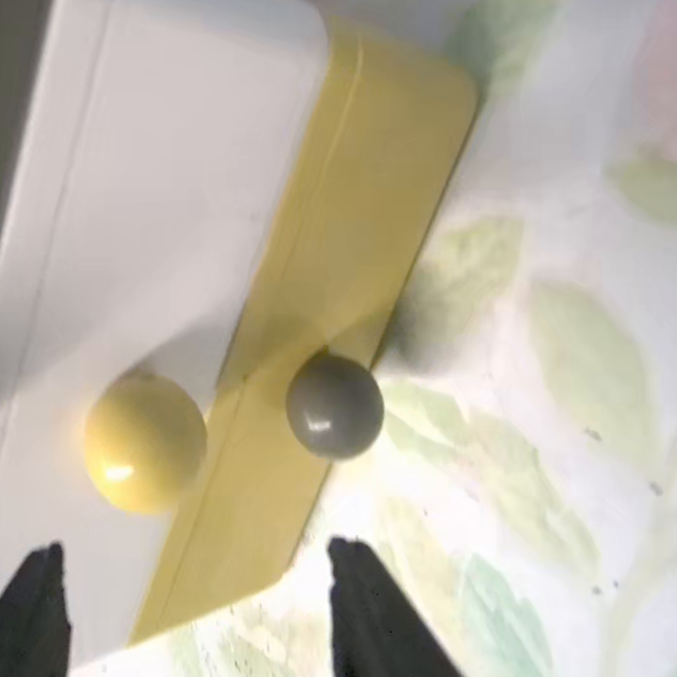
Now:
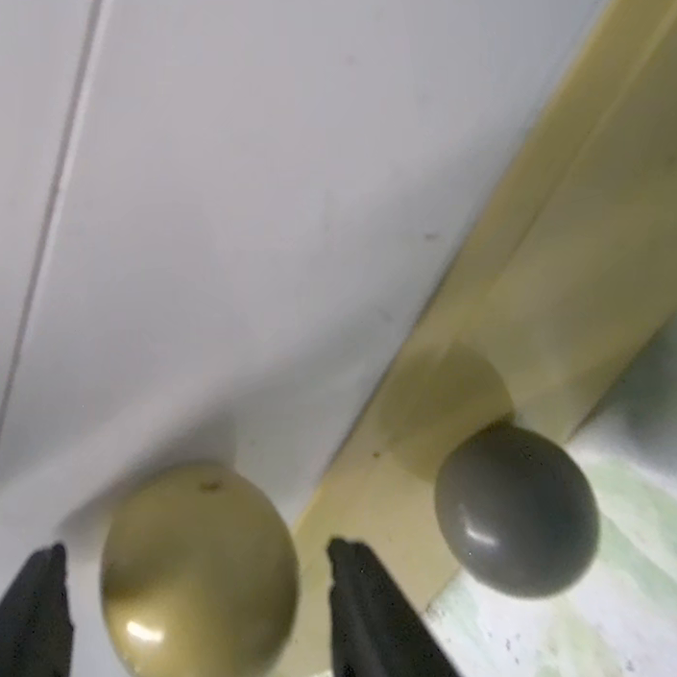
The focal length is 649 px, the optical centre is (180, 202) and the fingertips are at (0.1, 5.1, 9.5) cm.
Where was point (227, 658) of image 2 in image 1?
[172, 477]
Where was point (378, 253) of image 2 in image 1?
[234, 232]
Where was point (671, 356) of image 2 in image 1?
[414, 301]
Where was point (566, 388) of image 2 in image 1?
[356, 327]
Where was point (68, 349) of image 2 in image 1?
[69, 281]
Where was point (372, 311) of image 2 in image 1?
[229, 265]
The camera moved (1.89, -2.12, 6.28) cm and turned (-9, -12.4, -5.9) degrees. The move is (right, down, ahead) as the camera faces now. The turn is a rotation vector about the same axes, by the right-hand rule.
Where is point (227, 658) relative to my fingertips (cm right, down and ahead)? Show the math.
Same point in image 1: (172, 477)
Lens distortion: small
Corrected for the turn = (172, 477) rotated by (9, 12.4, 5.9) degrees = (289, 372)
Disparity in y = 372 - 658 = -286 px
Pixels from centre = 372 - 202 = 170 px
Depth = (focal length × move down - pixels from centre × move ahead) / disparity = (649 × (-2.12) - 170 × 6.28) / (-286) = (-1375.88 - 1067.6) / (-286) = -2443.48 / (-286) = 8.5 cm
Right of the camera ≈ 0.6 cm
Down from the camera ≈ 5.6 cm
Offset = (right, down, depth) - fingertips = (0.6, 5.6, 8.5) - (0.1, 5.1, 9.5) = (0.5, 0.5, -1.0) cm
If I closed now, would that point be between the fingertips? yes
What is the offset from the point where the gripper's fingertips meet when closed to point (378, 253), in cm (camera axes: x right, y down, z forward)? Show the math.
Same point in image 1: (234, 232)
Lens distortion: small
Corrected for the turn = (234, 232) rotated by (9, 12.4, 5.9) degrees = (383, 142)
Disparity in y = 142 - 253 = -111 px
Pixels from centre = 142 - 202 = -60 px
Depth = (focal length × move down - pixels from centre × move ahead) / disparity = (649 × (-2.12) - (-60) × 6.28) / (-111) = (-1375.88 - (-376.8)) / (-111) = -999.08 / (-111) = 9.0 cm
Right of the camera = (x - centre x) × depth / focal length = (378 - 180) × 9.0 / 649 = 2.7 cm
Down from the camera = (y - centre y) × depth / focal length = (253 - 202) × 9.0 / 649 = 0.7 cm
Offset = (right, down, depth) - fingertips = (2.7, 0.7, 9.0) - (0.1, 5.1, 9.5) = (2.6, -4.4, -0.5) cm
If I closed now, would that point be between the fingertips? no
